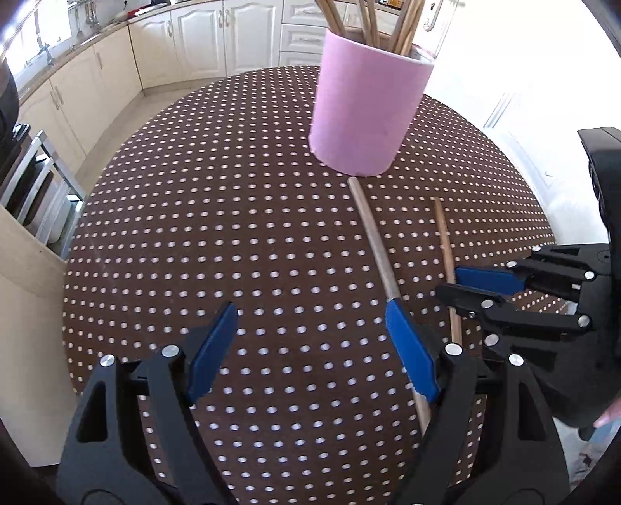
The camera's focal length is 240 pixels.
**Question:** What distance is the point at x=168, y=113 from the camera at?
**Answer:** The camera is 8.0 inches from the point at x=168, y=113.

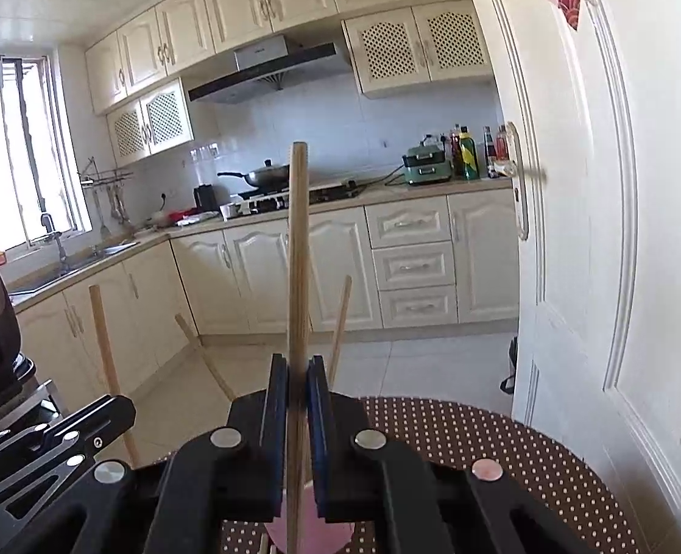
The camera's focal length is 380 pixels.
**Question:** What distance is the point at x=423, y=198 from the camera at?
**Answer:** The camera is 64.3 inches from the point at x=423, y=198.

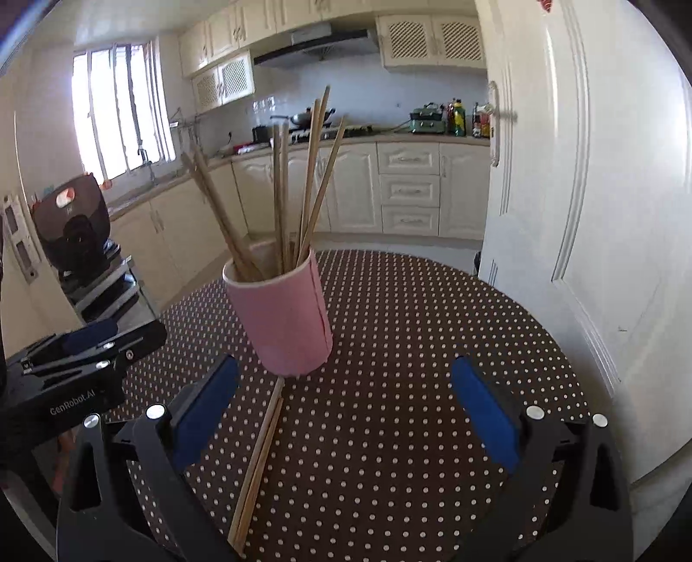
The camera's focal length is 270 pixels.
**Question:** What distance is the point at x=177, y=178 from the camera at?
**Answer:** The camera is 53.6 inches from the point at x=177, y=178.

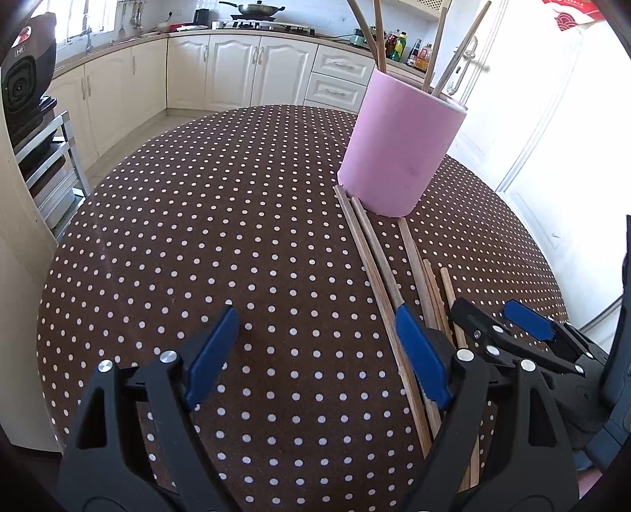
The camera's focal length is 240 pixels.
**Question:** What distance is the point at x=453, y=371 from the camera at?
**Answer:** The camera is 2.5 inches from the point at x=453, y=371.

